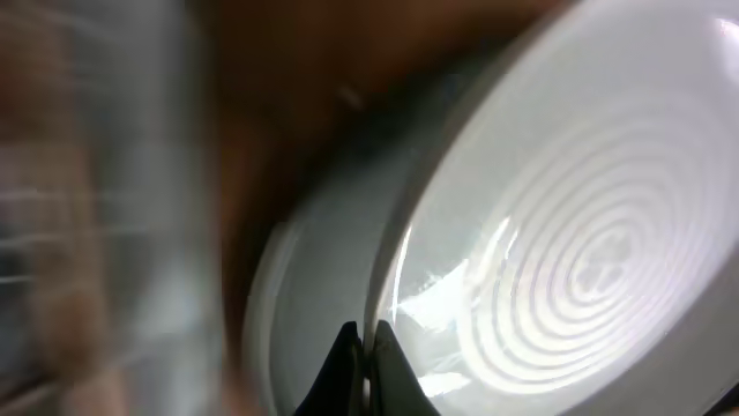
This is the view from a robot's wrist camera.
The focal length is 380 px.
the camera and the spot at pixel (64, 374) less than 40 centimeters apart? Write 1 for yes and 0 for no.
1
Depth to the spot at pixel (180, 53), please. Reply in plain English.
Roughly 14.9 centimeters from the viewpoint.
what is distance of the spot at pixel (196, 112) to the camera
Reply in plain English.
It's about 15.8 centimeters away.
How far away does the spot at pixel (401, 377) sit from the point where this was shot? Reply in plain English.
It's roughly 6.5 centimeters from the lens.
